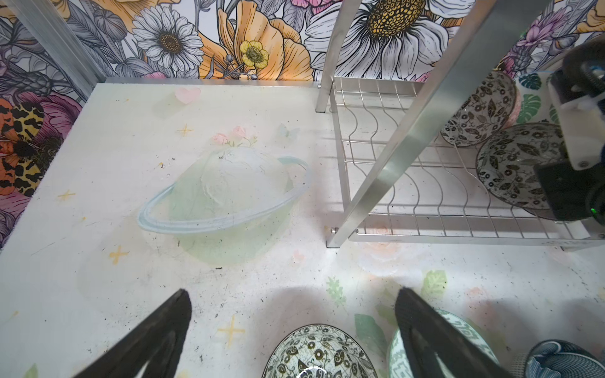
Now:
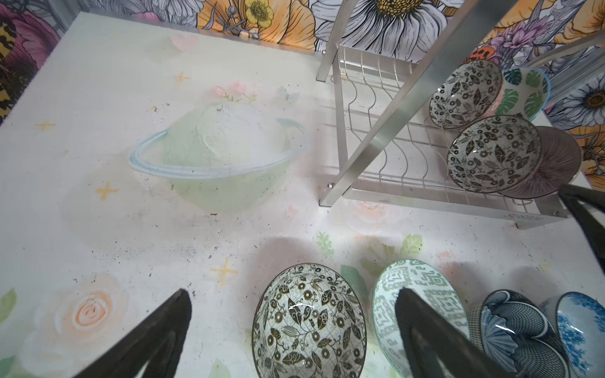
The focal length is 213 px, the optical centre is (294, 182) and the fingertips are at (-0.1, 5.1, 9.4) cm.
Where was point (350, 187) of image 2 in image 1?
[359, 225]
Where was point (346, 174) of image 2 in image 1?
[354, 212]
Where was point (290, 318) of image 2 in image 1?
out of view
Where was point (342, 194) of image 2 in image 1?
[350, 233]
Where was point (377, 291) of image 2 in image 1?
[396, 346]
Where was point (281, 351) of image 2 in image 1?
out of view
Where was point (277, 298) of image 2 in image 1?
[285, 361]
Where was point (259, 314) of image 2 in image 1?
out of view
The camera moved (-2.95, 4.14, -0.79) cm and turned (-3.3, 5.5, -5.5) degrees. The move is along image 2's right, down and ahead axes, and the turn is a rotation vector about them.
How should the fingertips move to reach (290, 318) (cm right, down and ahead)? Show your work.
Same point in image 1: out of view, so can't triangulate
Depth by eye ≈ 25.4 cm
Right of the camera ≈ -0.6 cm
Down from the camera ≈ 15.3 cm
Offset = (right, down, depth) - fingertips = (-0.6, 15.3, 25.4) - (-0.1, 5.1, 9.4) = (-0.5, 10.2, 16.0) cm
If I closed now, would that point be between the fingertips? no
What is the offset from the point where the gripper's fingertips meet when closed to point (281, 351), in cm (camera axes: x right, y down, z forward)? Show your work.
Same point in image 1: out of view, so can't triangulate
Depth by eye ≈ 23.4 cm
Right of the camera ≈ -1.4 cm
Down from the camera ≈ 17.4 cm
Offset = (right, down, depth) - fingertips = (-1.4, 17.4, 23.4) - (-0.1, 5.1, 9.4) = (-1.3, 12.3, 14.0) cm
If I closed now, would that point be between the fingertips? no
